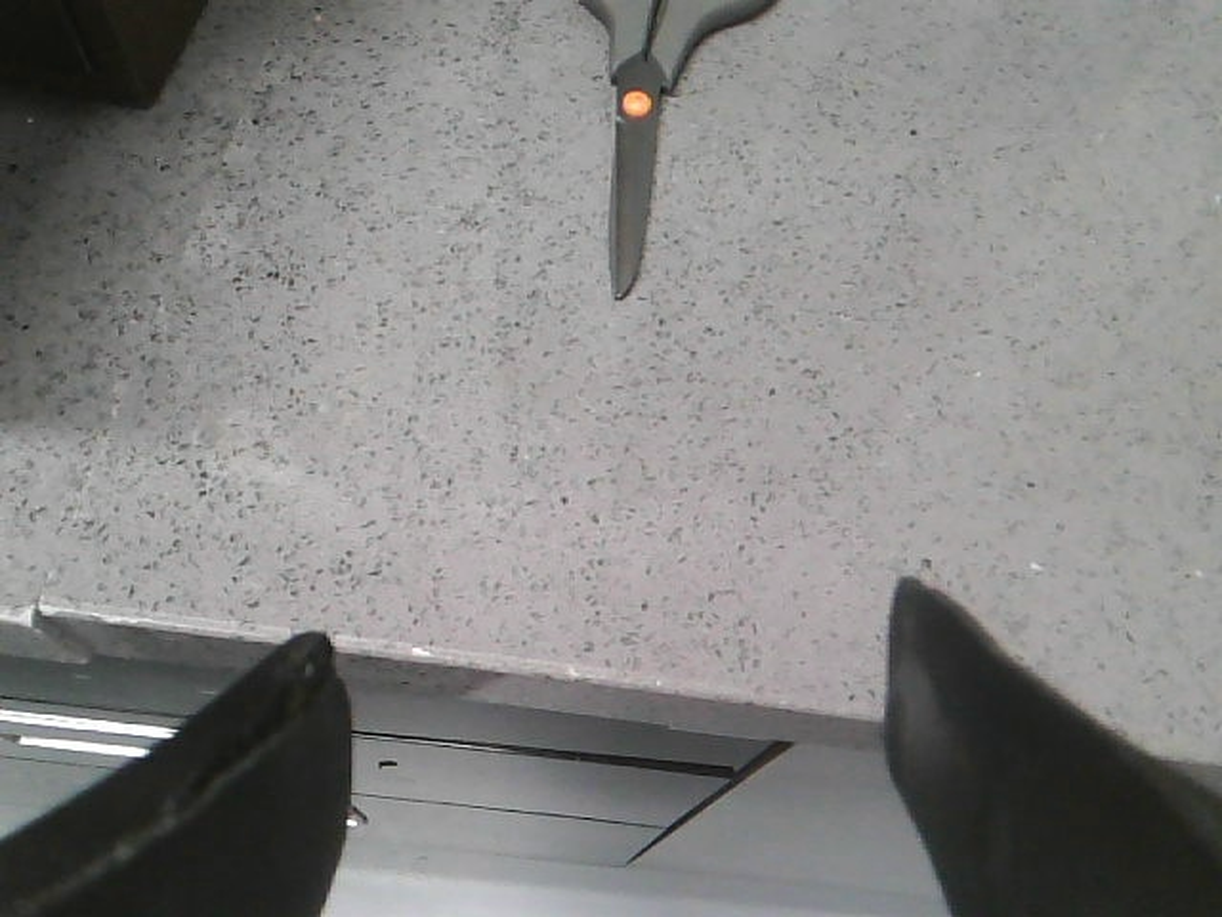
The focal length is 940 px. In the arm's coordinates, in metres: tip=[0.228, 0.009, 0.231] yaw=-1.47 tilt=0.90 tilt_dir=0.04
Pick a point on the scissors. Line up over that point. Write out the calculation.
Scissors: pixel (655, 33)
Where the gripper would land: (590, 839)
Offset right in the picture ≈ 0.026 m
Offset up in the picture ≈ 0.276 m
Picture right, in the arm's axes = (cos(yaw), sin(yaw)) = (cos(-1.47), sin(-1.47)) = (0.101, -0.995)
Picture up, in the arm's axes = (-sin(yaw), cos(yaw)) = (0.995, 0.101)
Move = offset right × picture right + offset up × picture up = 0.026 × (0.101, -0.995) + 0.276 × (0.995, 0.101) = (0.277, 0.002) m
Goal = tip + move = (0.228, 0.009) + (0.277, 0.002) = (0.505, 0.011) m
Length of the move = √(0.277² + 0.002²) = 0.277 m
Lined up before moving (within 0.02 m)? 0.277 ≥ 0.02, so no
